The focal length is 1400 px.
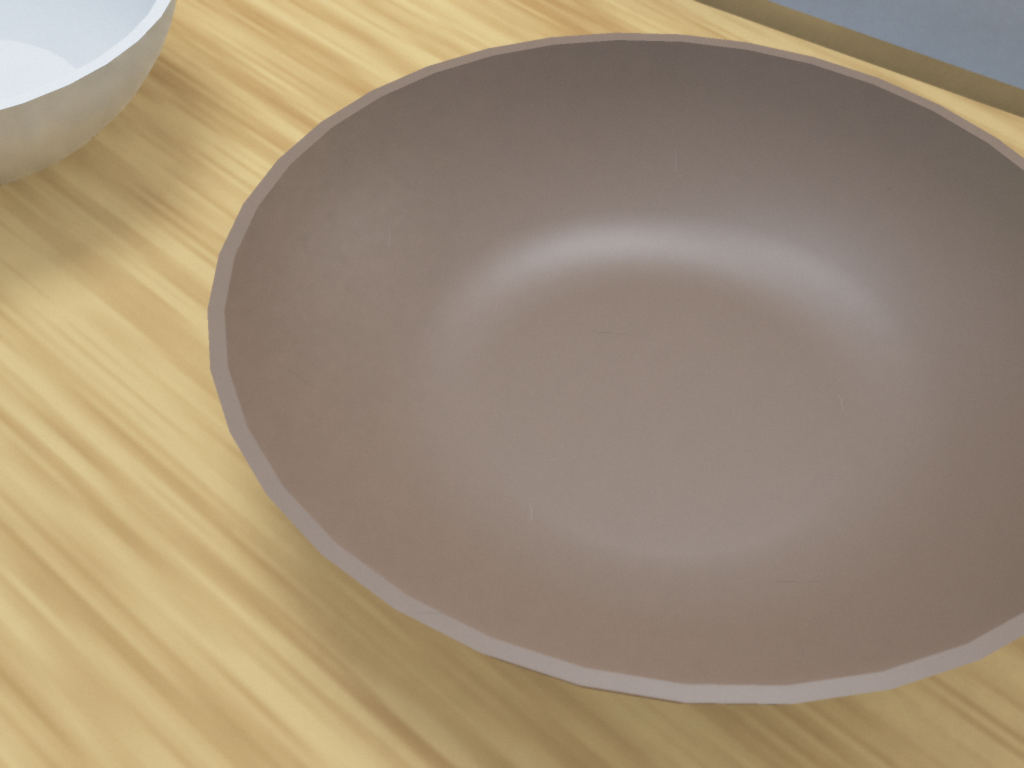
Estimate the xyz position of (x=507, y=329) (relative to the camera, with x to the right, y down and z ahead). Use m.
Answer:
(-0.001, -0.011, 0.293)

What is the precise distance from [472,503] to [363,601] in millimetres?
28

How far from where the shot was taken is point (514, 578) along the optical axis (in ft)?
0.805

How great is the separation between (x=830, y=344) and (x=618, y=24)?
0.132 metres

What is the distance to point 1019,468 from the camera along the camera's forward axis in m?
0.256

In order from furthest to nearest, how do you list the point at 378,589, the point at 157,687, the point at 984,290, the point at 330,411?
the point at 984,290, the point at 330,411, the point at 157,687, the point at 378,589

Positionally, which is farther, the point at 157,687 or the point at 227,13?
the point at 227,13

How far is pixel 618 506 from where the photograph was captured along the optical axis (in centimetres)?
26.2

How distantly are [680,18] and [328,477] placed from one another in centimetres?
20.0

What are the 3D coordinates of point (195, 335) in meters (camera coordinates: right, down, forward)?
(-0.066, -0.010, 0.295)

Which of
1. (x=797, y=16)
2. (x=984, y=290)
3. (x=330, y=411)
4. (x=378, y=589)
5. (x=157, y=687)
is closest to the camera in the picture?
(x=378, y=589)

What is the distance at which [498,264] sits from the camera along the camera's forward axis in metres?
0.304

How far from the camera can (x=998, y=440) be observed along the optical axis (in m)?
0.264

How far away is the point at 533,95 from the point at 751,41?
95 mm

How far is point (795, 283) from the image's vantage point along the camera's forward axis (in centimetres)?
30.5

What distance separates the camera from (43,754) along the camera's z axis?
0.227 meters

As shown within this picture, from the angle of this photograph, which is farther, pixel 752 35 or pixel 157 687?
pixel 752 35

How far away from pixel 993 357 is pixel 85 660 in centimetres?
18.0

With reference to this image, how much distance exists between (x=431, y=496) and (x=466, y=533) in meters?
0.010

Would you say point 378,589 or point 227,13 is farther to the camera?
point 227,13

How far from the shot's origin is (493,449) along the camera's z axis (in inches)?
10.64

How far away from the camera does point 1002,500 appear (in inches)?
9.91

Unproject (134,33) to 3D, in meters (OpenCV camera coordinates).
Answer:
(-0.081, -0.075, 0.300)
